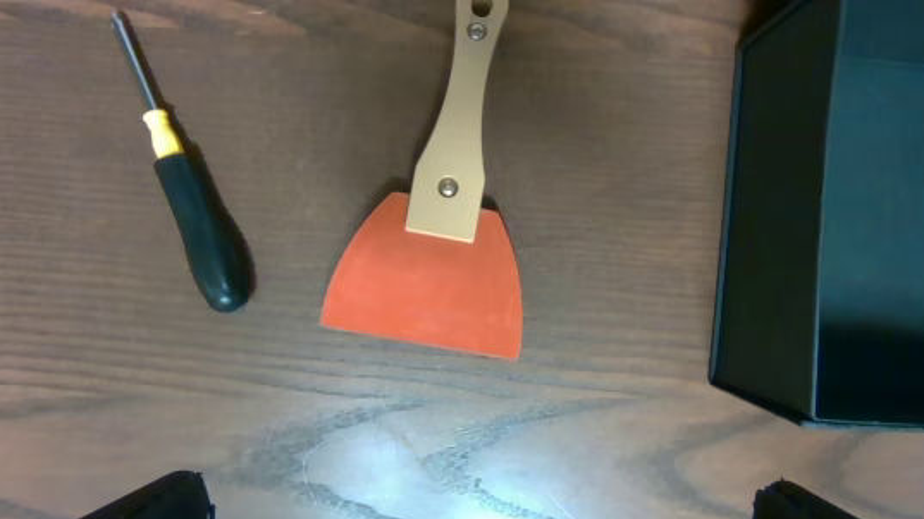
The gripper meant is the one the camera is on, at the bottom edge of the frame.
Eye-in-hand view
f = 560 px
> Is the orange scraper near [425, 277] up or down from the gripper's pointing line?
down
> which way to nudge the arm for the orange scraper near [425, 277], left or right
left
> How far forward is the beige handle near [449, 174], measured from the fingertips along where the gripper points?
19.7 cm
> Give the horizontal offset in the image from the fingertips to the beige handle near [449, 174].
1.7 cm to the left
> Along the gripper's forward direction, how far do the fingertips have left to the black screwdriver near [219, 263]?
16.9 cm
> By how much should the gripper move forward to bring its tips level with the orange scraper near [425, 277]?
17.8 cm
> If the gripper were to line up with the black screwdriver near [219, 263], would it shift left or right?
left
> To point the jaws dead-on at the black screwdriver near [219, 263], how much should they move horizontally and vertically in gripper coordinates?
12.3 cm to the left / 2.1 cm down
